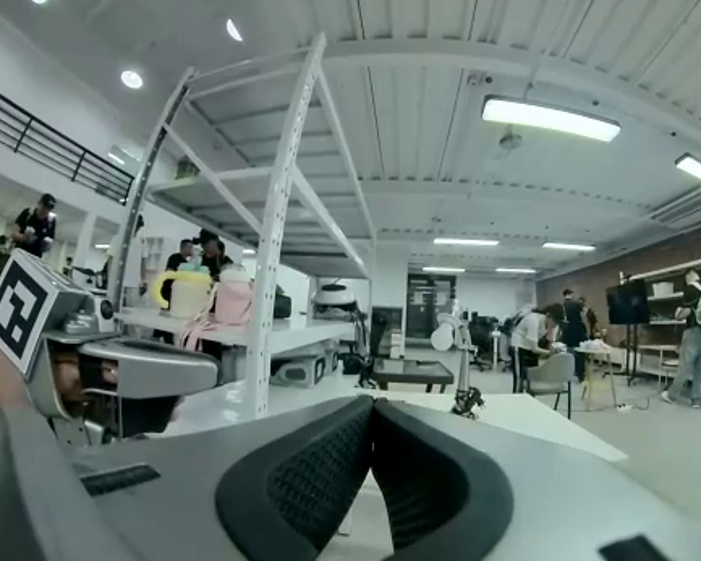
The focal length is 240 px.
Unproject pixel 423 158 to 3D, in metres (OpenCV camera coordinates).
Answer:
(0.835, -1.438, 2.580)

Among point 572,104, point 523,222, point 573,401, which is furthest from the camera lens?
point 523,222

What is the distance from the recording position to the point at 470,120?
1.88m

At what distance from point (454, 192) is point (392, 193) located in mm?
837

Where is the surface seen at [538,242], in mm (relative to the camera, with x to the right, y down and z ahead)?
(3967, -799, 4264)

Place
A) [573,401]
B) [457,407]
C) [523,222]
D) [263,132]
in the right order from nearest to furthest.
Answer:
[457,407] → [263,132] → [573,401] → [523,222]

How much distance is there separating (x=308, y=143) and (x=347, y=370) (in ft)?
5.12

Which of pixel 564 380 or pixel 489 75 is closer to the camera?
pixel 489 75

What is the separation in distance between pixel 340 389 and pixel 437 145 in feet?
8.26

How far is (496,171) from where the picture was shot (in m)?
2.56

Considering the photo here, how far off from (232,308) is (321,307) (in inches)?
39.00

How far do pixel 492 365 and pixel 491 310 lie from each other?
1258 mm

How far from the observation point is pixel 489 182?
9.275ft

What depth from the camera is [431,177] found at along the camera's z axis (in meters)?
2.96

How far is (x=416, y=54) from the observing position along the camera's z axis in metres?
1.17

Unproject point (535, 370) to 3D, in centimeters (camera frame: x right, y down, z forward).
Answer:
(167.6, 84.7, 180.7)

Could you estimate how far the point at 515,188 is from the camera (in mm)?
2774

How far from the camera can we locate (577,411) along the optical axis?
193.5cm

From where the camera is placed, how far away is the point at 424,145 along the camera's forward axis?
2354mm

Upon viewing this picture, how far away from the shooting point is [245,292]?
0.71m

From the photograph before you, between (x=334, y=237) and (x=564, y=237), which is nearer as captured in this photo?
(x=334, y=237)

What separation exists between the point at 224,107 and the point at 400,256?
451.5 centimetres
